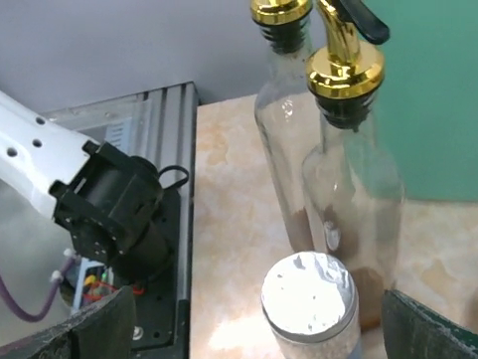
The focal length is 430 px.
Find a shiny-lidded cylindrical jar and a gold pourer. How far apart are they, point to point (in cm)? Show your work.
Shiny-lidded cylindrical jar: pixel (310, 297), depth ~ 25.3 cm
Gold pourer: pixel (346, 67), depth ~ 18.4 cm
Offset in the image plane ~ 10.8 cm
Depth offset = 25.3 - 18.4 = 6.9 cm
Distance = sqrt(offset in the image plane**2 + depth offset**2) = sqrt(10.8**2 + 6.9**2) = 12.8 cm
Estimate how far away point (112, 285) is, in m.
0.460
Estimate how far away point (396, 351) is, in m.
0.133
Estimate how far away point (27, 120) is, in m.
0.334
